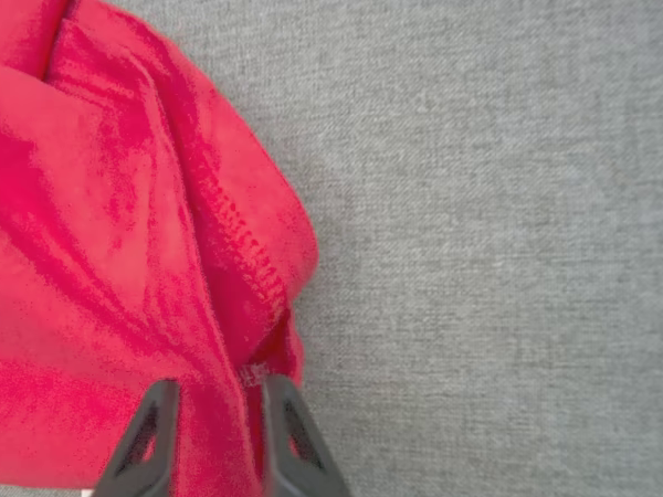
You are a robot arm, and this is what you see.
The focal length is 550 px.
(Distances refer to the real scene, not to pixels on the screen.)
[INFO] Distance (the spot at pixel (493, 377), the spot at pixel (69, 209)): 10.3 cm
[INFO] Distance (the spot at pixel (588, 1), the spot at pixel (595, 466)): 9.1 cm
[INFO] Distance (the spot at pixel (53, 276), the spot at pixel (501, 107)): 10.8 cm
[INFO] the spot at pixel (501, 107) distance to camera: 12.4 cm
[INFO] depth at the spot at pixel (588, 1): 12.5 cm
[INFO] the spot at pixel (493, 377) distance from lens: 11.7 cm
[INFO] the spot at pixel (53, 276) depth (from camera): 12.5 cm
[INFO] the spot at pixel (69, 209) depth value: 12.6 cm
